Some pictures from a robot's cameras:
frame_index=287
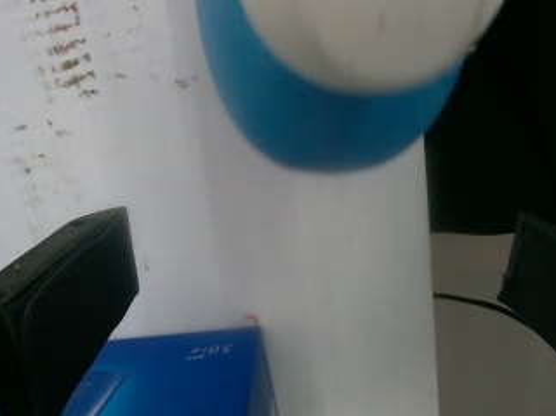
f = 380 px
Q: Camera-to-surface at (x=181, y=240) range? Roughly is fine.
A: ~12 in
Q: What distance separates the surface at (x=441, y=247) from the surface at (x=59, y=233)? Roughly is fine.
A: ~39 in
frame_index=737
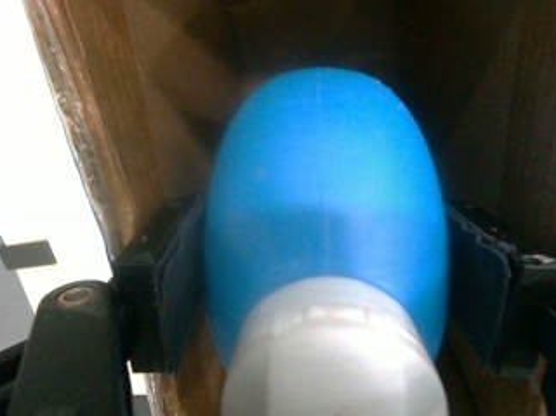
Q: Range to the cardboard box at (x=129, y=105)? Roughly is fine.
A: ~3 in
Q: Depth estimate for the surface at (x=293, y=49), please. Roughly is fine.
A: ~8 in
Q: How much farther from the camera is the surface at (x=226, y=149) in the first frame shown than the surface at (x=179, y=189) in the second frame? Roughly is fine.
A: 7 in
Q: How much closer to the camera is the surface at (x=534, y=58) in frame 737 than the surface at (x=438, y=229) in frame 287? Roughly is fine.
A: 14 in
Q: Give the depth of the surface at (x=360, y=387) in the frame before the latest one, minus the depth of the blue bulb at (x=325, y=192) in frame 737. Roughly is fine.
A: 10 in
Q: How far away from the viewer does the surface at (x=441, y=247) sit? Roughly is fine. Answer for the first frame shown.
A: ~37 in
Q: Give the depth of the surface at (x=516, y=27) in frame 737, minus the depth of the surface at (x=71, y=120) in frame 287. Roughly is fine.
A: -7 in
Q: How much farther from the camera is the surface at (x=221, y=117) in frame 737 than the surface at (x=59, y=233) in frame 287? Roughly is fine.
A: 4 in
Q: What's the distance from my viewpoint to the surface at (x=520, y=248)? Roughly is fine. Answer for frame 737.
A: ~3 in
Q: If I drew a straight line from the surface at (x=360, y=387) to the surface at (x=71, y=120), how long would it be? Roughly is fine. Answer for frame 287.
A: ~12 in
